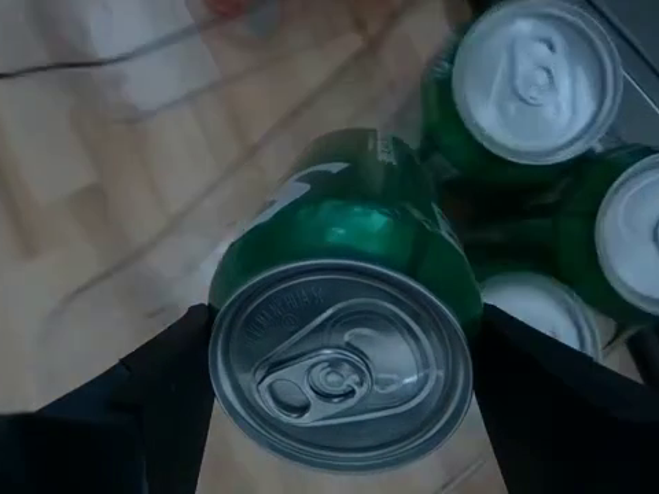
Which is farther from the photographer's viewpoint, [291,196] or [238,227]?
[238,227]

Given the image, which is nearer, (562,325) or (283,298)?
(283,298)

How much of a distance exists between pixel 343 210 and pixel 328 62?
0.217 m

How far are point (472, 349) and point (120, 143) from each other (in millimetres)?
256

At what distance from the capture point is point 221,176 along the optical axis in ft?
0.904

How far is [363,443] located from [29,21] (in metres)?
0.323

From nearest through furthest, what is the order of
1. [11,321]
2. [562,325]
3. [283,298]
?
[283,298]
[562,325]
[11,321]

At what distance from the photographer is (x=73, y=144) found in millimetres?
270

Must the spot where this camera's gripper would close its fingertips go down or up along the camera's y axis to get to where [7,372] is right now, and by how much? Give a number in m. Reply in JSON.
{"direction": "down", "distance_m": 0.062}

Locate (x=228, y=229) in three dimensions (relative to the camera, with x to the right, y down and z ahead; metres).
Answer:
(-0.064, -0.011, 0.276)

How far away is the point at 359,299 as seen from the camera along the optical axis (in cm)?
8.8

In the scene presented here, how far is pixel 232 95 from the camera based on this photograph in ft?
0.905

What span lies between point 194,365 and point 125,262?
0.720 feet

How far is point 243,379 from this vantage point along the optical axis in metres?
0.093

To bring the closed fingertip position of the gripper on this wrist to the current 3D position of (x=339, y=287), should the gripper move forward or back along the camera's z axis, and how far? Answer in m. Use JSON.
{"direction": "back", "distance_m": 0.022}

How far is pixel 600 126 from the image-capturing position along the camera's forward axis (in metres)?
0.161

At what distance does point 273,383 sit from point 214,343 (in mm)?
15

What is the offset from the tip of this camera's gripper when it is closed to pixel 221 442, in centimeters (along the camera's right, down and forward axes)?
(-7.0, 10.5, 16.7)

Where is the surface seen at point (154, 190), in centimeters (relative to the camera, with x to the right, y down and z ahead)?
(-11.1, -3.6, 27.3)

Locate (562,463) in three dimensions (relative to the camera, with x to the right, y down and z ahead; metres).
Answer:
(0.036, 0.034, 0.072)

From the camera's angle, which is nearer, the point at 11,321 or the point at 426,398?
the point at 426,398

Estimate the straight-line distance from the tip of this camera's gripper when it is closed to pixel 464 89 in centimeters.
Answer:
10.2

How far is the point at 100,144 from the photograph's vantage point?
0.271 metres

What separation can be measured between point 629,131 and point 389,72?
0.498 feet

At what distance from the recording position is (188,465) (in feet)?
0.256

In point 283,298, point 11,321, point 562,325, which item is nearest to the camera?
point 283,298

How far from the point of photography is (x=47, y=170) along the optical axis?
26.9 cm
